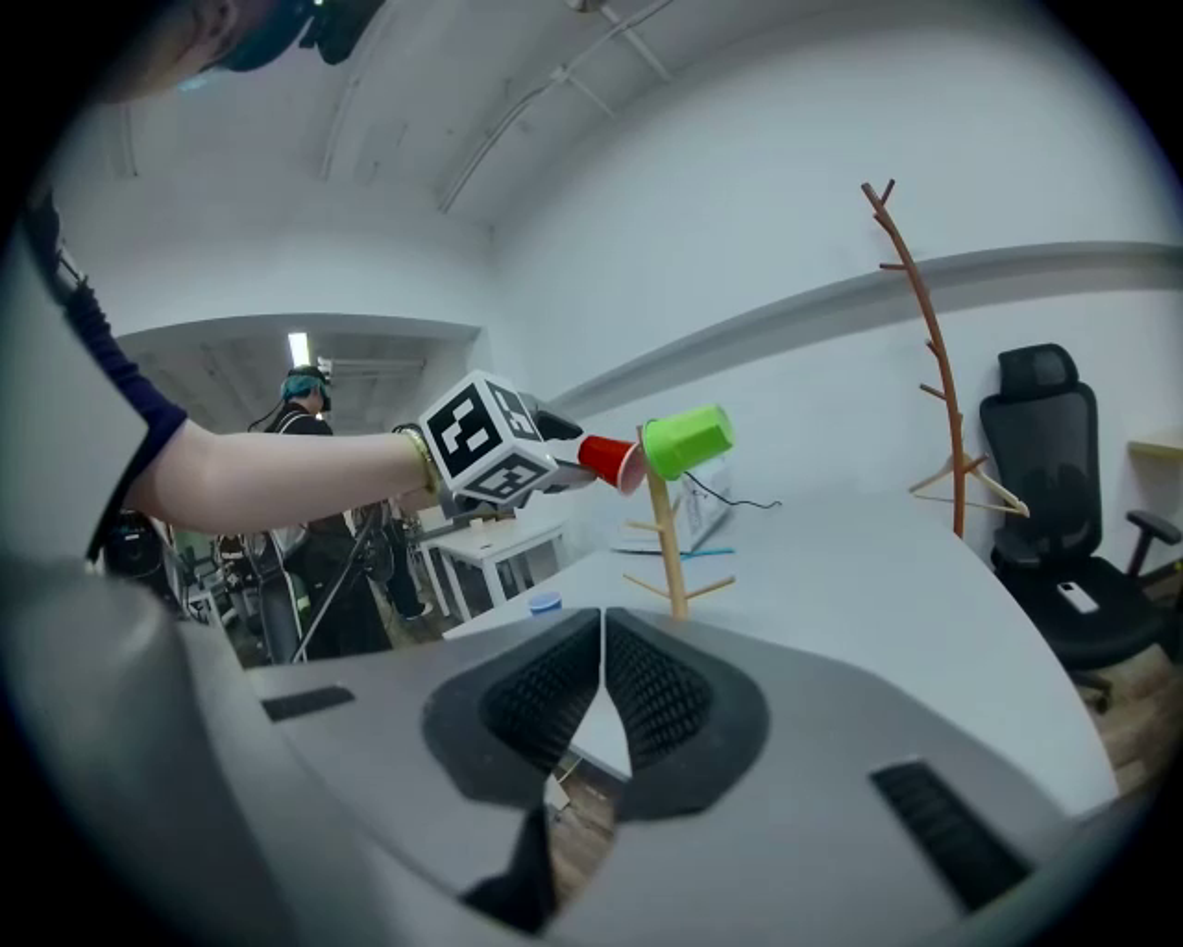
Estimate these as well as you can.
(1) Roughly how long would you say the green cup is in inches? Round it.
Solution: 3
(2) The green cup: how wide in inches? Round it.
Solution: 2
(3) How far back from the lens is the green cup in inches? Round it.
Solution: 10
